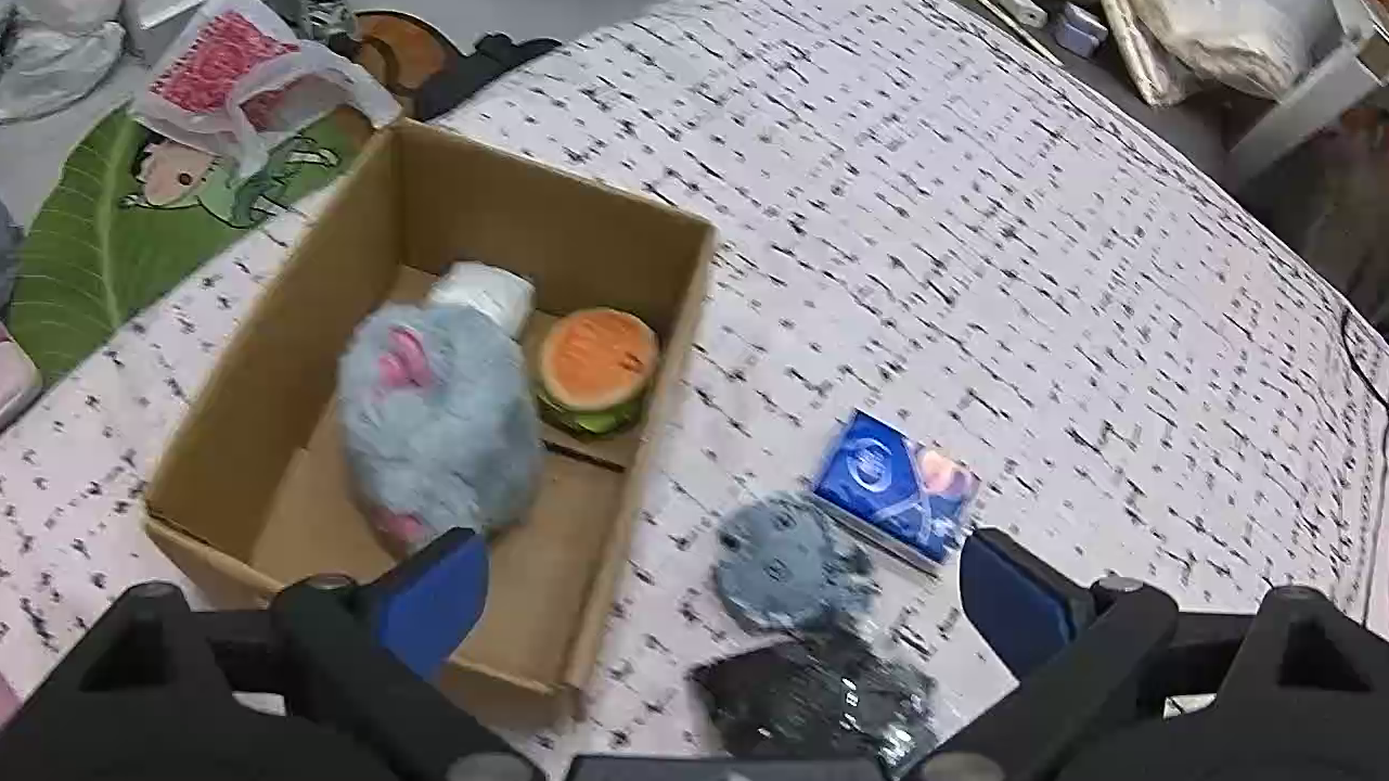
Jaw opening for the small blue-grey plush at (785, 562)? Answer in a sentence.
I'd put it at 6.9 centimetres.
which is deeper the blue tissue pack or the fluffy blue-grey plush at (438, 421)
Answer in a sentence.
The blue tissue pack sits farther back.
Which lies at a shorter distance from the camera: the bedspread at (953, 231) or the dark shiny packet? Answer in a sentence.
The dark shiny packet is in front.
Compare the small blue-grey plush at (785, 562) with the leaf-shaped mat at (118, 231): which one is closer to the camera? Tell me briefly.
Looks like the small blue-grey plush.
how far away is the burger-shaped soft toy at (597, 372) from the small blue-grey plush at (785, 562)
Answer in a sentence.
The distance is about 11.3 centimetres.
